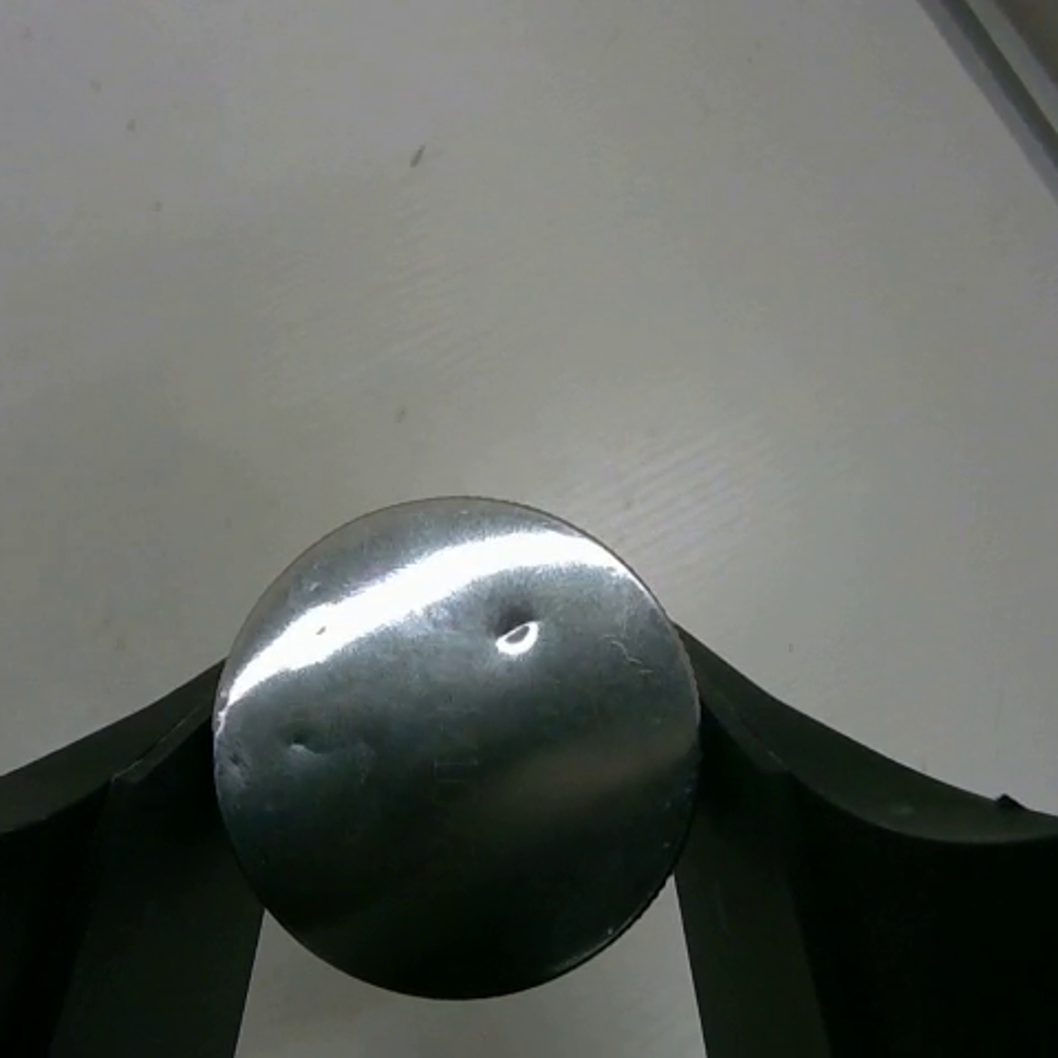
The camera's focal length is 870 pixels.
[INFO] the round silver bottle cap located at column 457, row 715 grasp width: 2.1 in.
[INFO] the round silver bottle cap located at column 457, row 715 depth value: 3.8 in.
